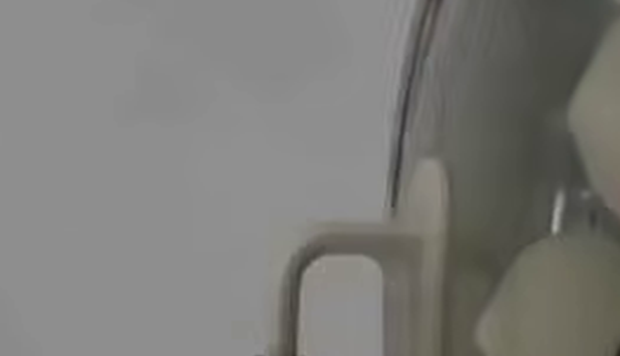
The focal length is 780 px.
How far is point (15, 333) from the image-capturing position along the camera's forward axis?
0.499 m

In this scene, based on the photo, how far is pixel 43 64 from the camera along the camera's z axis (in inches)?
19.60

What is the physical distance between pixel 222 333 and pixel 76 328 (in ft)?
0.321

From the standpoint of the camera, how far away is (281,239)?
526 mm

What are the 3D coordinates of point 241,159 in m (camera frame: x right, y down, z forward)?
(-0.047, -0.012, 0.522)

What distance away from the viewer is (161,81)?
51.1 centimetres

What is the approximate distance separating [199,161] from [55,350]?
158 millimetres

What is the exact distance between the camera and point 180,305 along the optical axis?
51.5 centimetres

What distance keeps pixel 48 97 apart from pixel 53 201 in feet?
0.225

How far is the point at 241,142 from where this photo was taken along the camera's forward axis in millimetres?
522

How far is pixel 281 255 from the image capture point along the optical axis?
52.6 cm

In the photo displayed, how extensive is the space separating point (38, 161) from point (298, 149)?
173mm

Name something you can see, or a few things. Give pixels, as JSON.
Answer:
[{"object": "glass lid", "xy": [515, 38]}]

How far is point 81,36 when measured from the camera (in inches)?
19.75

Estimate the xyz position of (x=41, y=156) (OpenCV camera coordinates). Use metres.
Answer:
(-0.178, -0.014, 0.499)
